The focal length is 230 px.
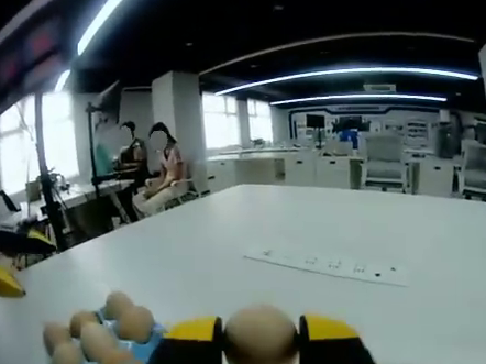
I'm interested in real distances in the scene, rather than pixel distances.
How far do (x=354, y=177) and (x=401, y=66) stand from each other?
10.306ft

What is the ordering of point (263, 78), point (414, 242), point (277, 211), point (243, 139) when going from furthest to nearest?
point (243, 139)
point (263, 78)
point (277, 211)
point (414, 242)

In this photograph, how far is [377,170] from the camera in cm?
205.3

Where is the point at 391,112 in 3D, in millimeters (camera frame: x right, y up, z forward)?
(4285, 2185, 5558)

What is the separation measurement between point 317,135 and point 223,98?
2.665 m

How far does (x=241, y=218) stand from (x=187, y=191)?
1775 mm

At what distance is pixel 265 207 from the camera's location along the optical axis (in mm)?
704

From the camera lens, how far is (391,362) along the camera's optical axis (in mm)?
135

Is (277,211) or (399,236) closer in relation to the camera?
(399,236)

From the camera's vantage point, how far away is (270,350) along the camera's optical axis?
0.265ft

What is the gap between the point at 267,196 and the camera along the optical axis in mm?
848

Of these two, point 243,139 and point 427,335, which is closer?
point 427,335

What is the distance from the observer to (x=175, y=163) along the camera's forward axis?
7.160 ft

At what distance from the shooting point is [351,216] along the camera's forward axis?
0.548 metres

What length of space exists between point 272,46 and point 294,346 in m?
4.224

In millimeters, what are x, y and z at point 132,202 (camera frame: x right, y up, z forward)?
(-1100, -181, 2105)

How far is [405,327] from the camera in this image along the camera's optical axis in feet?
0.568
